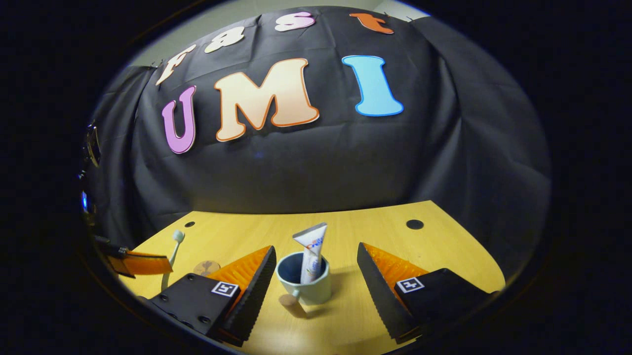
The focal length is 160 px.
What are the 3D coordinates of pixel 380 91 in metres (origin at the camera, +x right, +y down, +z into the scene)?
(0.216, -0.342, 0.413)

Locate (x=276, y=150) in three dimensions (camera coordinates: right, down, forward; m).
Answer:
(-0.127, -0.118, 0.492)

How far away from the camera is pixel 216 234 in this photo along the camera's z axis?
434 millimetres

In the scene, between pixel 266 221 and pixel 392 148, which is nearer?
pixel 392 148

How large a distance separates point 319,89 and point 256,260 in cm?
52.7

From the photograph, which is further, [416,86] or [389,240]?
[416,86]

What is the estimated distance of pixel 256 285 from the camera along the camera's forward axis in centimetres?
8.0

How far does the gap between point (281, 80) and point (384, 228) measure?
0.617 metres

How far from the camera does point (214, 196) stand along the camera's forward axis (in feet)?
1.830

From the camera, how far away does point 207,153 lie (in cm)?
48.7

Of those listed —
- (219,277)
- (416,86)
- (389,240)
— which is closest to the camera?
(219,277)

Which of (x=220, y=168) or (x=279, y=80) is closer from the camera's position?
(x=279, y=80)

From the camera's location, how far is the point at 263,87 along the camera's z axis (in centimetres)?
42.4

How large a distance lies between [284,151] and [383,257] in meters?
0.452

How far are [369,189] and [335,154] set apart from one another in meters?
0.179

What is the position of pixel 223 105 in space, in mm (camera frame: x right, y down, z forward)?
(-328, -311, 431)

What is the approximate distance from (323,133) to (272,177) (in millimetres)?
235

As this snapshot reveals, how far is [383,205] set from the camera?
1.778 ft

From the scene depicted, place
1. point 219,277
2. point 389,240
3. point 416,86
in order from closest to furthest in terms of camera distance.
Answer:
point 219,277, point 389,240, point 416,86

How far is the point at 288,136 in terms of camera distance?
1.564 feet

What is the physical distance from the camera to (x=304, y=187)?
0.530m

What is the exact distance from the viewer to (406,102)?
414 mm

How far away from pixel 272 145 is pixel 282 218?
0.933ft
